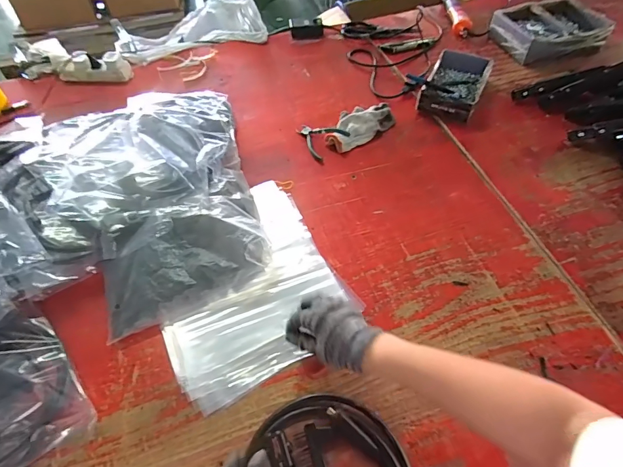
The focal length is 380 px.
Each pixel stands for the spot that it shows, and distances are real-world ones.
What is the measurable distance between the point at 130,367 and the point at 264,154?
0.474m

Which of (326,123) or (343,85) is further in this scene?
(343,85)

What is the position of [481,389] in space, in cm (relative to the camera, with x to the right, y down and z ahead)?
(16.8, 15.5, 37.8)

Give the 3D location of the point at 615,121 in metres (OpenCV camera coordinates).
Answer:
(0.601, -0.221, 0.756)

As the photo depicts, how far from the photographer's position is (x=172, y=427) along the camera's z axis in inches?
20.06

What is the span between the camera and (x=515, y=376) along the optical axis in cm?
36.7

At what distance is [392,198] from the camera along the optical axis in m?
0.728

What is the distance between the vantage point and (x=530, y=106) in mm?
855

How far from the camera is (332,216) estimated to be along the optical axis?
0.702m

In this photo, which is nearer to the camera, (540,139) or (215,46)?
(540,139)

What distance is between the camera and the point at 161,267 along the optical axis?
60.7 centimetres

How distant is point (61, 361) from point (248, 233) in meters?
0.323

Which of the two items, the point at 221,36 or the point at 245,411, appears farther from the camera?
the point at 221,36

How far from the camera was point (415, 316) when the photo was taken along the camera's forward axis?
1.930ft

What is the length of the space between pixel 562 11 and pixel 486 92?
0.451 meters

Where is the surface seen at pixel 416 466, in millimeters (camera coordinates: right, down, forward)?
(131, 288, 474)

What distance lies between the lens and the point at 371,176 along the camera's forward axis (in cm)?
76.7

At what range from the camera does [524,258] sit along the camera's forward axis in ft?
2.097

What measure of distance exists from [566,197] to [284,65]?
74.0 cm

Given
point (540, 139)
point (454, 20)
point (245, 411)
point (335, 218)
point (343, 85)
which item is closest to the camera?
point (245, 411)

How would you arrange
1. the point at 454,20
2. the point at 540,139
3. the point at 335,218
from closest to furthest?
the point at 335,218 < the point at 540,139 < the point at 454,20

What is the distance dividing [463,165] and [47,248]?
757 mm

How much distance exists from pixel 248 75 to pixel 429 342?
817 mm
